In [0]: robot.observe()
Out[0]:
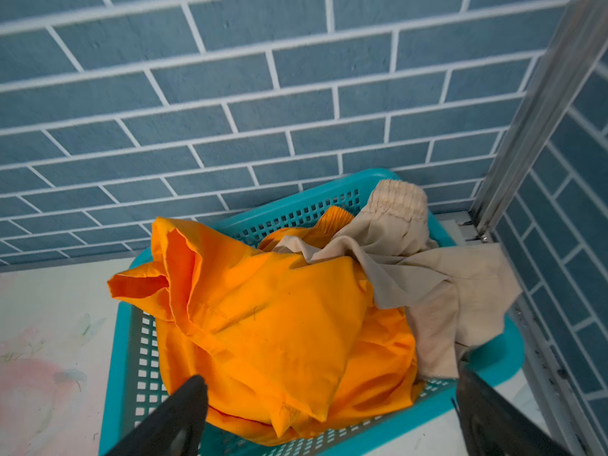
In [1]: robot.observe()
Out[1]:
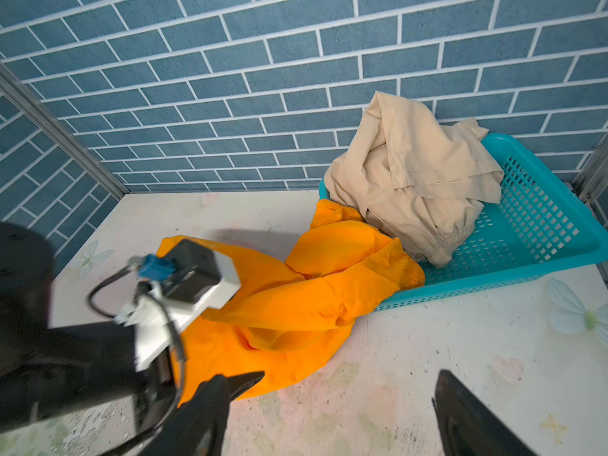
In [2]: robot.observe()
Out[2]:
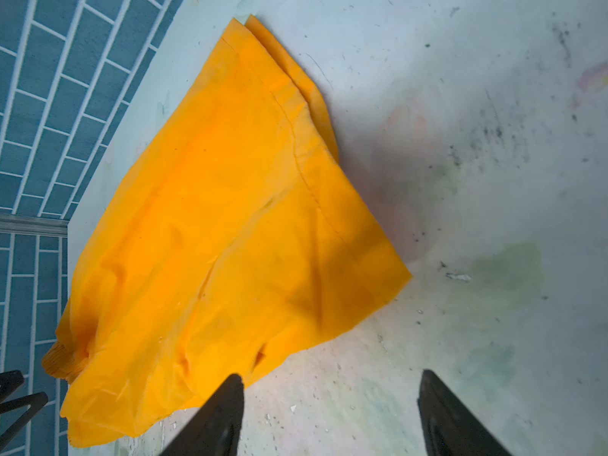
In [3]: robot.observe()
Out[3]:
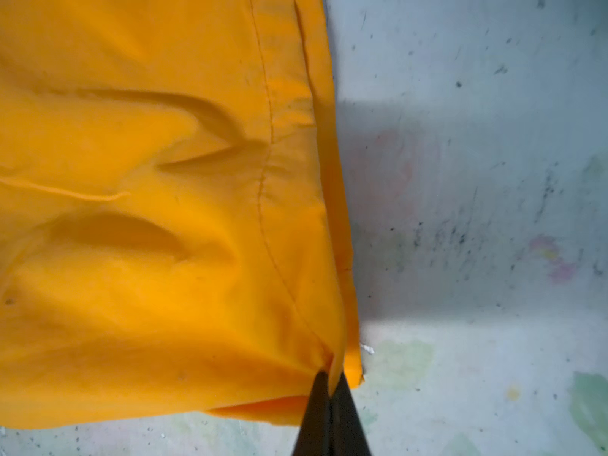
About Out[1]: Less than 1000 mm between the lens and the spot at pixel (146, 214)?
yes
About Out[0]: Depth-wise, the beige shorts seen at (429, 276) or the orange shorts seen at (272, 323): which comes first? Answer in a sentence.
The orange shorts is closer to the camera.
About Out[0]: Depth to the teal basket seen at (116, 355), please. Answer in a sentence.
I'd say 260 mm.
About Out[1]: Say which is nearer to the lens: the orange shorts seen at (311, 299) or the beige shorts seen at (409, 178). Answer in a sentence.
The orange shorts is the nearer one.
